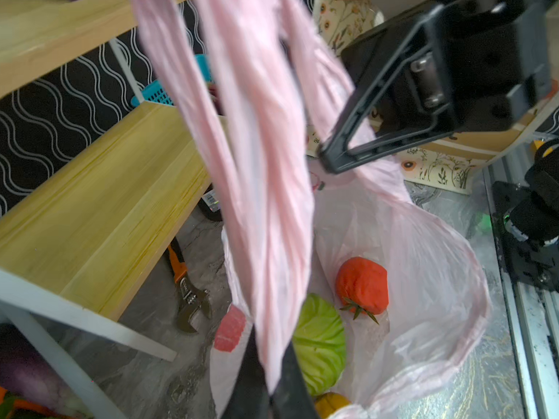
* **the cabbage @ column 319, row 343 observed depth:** 27 centimetres
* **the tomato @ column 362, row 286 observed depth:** 32 centimetres
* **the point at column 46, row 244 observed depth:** 25 centimetres
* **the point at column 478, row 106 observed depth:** 13 centimetres
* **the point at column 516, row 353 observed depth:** 33 centimetres
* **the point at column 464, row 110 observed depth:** 13 centimetres
